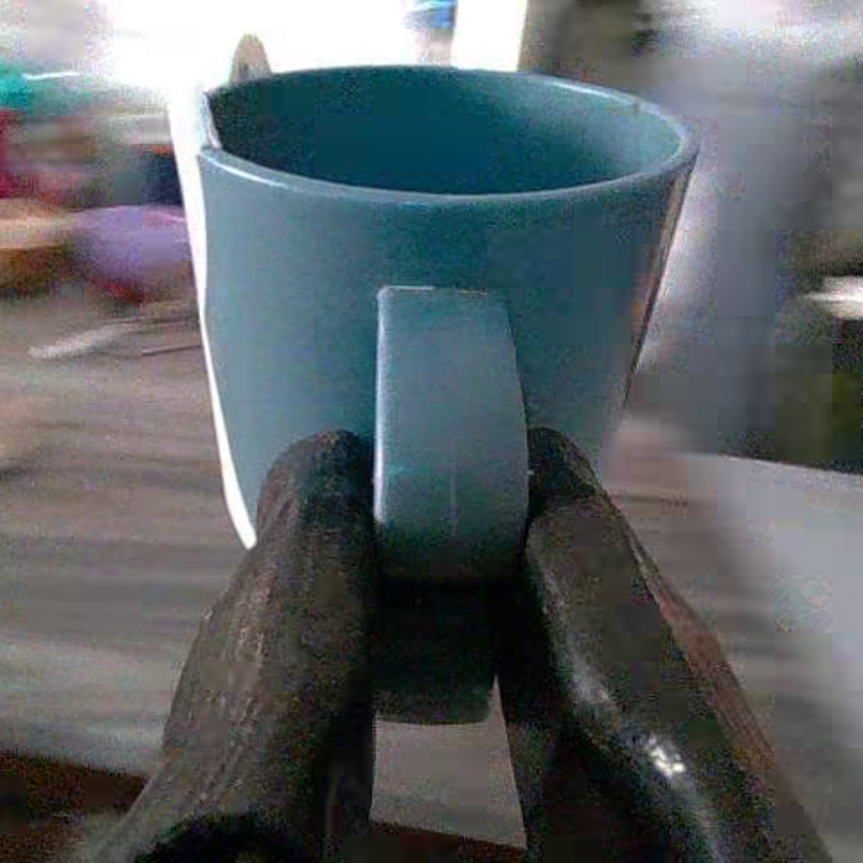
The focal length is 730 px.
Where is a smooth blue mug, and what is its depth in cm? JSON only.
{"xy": [435, 290], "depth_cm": 8.4}
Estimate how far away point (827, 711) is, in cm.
24.8
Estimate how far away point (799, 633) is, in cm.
28.5
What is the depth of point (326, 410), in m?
0.097
